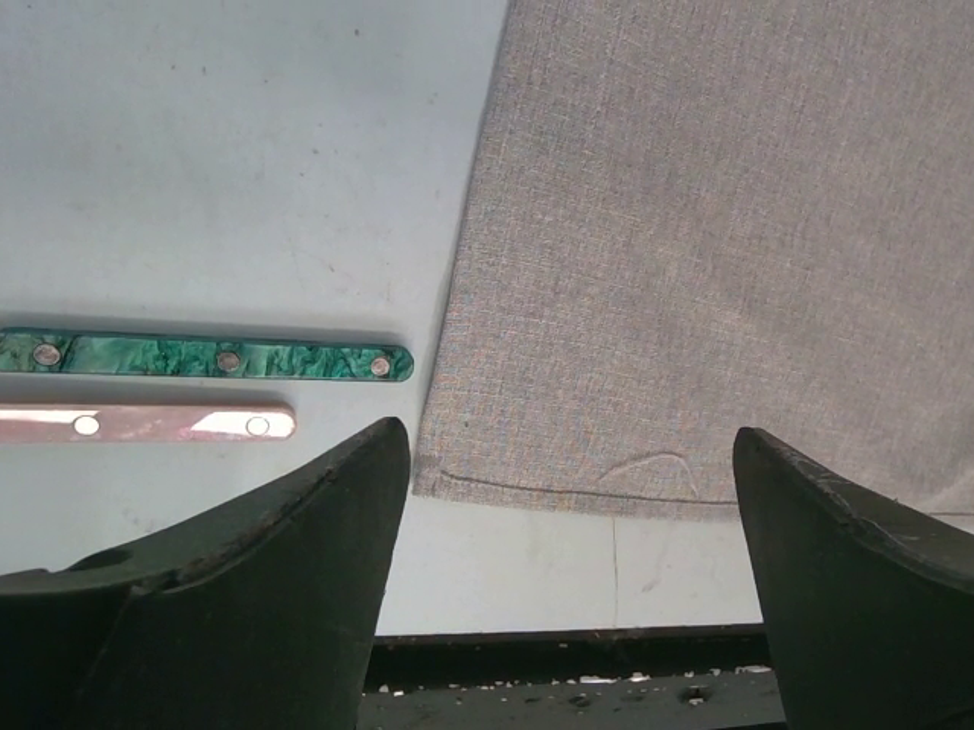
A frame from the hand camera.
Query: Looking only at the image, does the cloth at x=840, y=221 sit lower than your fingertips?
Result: no
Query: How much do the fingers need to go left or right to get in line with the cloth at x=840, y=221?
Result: 120 millimeters right
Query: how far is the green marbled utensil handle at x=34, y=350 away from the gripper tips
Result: approximately 158 millimeters
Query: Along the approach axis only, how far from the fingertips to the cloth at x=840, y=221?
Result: approximately 149 millimeters
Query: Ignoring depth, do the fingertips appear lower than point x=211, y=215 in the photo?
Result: yes
